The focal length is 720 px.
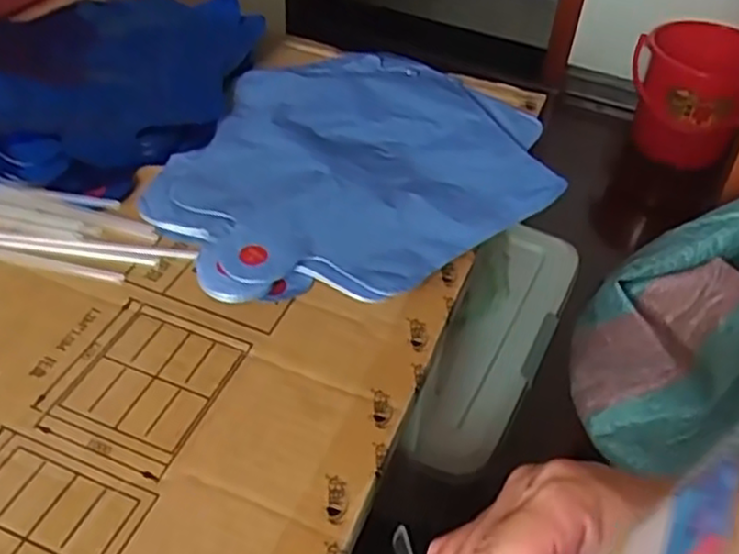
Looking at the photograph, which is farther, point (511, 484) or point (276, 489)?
point (276, 489)

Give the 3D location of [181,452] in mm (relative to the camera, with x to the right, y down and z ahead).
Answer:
(-83, 78, 320)

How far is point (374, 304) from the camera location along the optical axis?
389mm

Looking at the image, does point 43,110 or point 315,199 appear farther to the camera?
point 43,110

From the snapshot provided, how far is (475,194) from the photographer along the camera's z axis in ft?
1.519

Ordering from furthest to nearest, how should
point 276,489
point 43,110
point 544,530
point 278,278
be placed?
point 43,110
point 278,278
point 276,489
point 544,530

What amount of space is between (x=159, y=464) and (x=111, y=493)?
0.022 meters

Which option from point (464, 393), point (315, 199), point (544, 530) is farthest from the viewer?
point (464, 393)

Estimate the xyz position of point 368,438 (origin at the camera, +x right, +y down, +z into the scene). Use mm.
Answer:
(0, 74, 331)

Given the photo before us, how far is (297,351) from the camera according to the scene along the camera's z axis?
0.366 m

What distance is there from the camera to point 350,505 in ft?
1.010

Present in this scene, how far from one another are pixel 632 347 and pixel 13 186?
0.501 metres

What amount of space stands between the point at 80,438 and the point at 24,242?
137 mm

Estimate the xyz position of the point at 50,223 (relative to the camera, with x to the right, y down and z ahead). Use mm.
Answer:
(-181, -30, 410)

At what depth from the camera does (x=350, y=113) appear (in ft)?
1.730

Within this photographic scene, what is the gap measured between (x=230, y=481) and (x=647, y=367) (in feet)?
1.456

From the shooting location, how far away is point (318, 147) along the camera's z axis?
1.591ft

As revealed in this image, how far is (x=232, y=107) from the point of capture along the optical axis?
0.508 m

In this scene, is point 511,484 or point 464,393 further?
point 464,393

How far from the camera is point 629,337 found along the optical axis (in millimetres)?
630

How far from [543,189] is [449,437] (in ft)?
1.353

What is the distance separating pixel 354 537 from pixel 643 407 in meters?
0.431

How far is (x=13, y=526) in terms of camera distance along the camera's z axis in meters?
0.289
